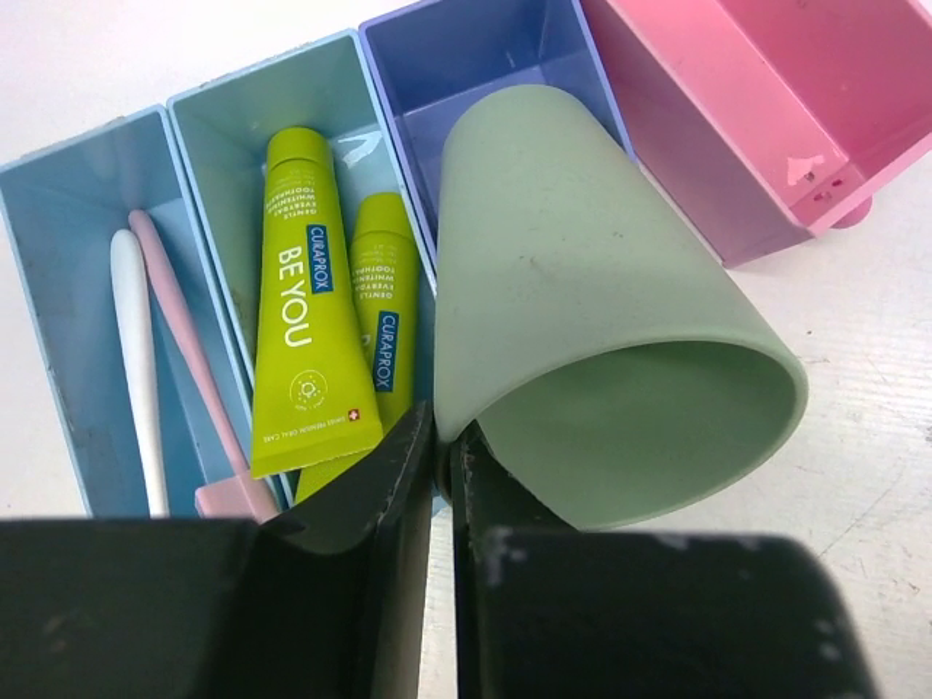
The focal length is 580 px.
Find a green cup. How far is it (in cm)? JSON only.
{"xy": [622, 379], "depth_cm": 17.5}
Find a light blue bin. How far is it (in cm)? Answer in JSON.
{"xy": [318, 86], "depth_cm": 21.8}
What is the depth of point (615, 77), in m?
0.224
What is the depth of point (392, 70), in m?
0.229
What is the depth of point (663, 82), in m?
0.196
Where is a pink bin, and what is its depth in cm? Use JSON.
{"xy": [772, 112], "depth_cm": 24.8}
